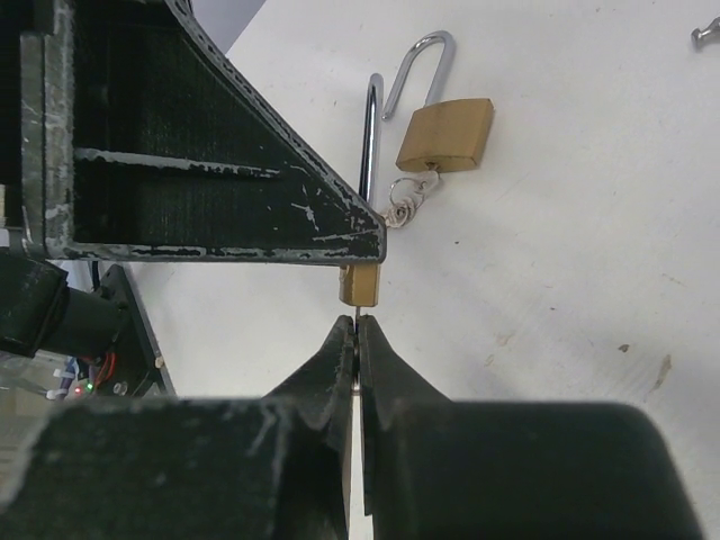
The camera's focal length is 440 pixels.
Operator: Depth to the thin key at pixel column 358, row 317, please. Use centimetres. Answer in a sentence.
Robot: Its depth is about 13.8 centimetres.
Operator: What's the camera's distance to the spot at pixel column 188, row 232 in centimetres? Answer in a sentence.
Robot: That's 11.1 centimetres.
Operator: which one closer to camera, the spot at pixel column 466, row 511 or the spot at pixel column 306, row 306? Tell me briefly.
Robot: Closer: the spot at pixel column 466, row 511
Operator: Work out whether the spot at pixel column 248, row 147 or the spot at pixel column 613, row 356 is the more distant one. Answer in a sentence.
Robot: The spot at pixel column 613, row 356 is the farther one.
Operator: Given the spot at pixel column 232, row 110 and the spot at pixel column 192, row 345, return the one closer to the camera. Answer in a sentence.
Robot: The spot at pixel column 232, row 110 is nearer the lens.
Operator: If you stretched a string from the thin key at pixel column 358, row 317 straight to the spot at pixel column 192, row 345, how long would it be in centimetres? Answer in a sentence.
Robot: The distance is about 27.4 centimetres.
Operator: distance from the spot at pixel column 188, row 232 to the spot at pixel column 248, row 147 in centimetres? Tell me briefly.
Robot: Around 2.7 centimetres.
